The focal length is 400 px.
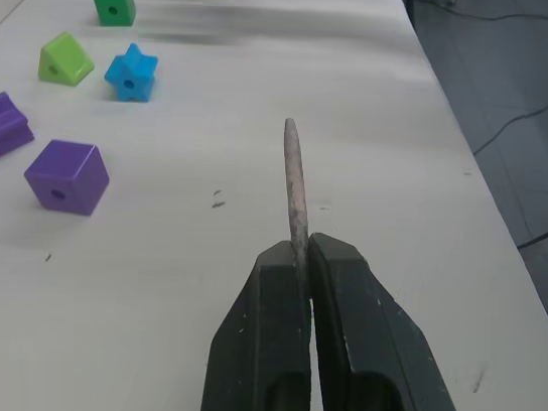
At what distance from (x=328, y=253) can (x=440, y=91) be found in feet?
0.929

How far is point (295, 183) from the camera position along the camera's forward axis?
0.108 meters

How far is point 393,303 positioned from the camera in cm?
7.1

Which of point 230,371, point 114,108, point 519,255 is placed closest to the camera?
point 230,371

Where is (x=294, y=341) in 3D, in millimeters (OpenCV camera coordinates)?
(3, 21, 62)

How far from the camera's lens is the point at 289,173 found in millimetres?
111

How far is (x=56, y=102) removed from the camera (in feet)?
0.976

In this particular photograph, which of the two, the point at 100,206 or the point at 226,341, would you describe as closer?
the point at 226,341

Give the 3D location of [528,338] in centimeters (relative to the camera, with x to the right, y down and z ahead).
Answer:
(11.8, 6.2, 18.3)

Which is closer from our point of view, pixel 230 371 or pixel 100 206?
pixel 230 371

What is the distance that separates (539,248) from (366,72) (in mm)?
221

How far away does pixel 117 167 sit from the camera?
0.821ft

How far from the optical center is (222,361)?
6.3 centimetres

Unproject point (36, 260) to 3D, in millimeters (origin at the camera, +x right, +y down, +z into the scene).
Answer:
(-126, 29, 206)

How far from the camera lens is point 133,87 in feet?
0.947

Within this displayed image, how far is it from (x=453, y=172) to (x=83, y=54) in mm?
290

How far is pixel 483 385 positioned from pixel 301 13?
1.186 ft

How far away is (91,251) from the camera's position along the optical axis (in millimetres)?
210

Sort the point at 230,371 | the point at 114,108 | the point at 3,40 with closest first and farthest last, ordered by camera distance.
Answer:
1. the point at 230,371
2. the point at 114,108
3. the point at 3,40

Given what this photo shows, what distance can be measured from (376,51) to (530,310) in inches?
9.84

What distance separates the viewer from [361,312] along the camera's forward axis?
67mm

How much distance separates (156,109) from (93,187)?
9.2 cm

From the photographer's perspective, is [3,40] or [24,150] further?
[3,40]
